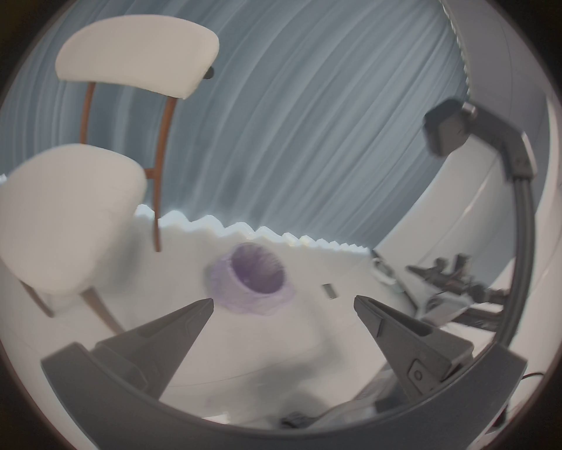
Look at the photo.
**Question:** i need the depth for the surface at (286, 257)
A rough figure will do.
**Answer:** I'd say 40 in.

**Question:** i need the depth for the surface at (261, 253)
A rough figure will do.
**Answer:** I'd say 24 in.

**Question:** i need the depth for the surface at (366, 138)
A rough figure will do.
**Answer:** I'd say 31 in.

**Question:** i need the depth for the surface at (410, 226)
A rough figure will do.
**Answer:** I'd say 66 in.

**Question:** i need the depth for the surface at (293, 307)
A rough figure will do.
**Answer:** I'd say 29 in.

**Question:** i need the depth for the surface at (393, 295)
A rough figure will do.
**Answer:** I'd say 56 in.

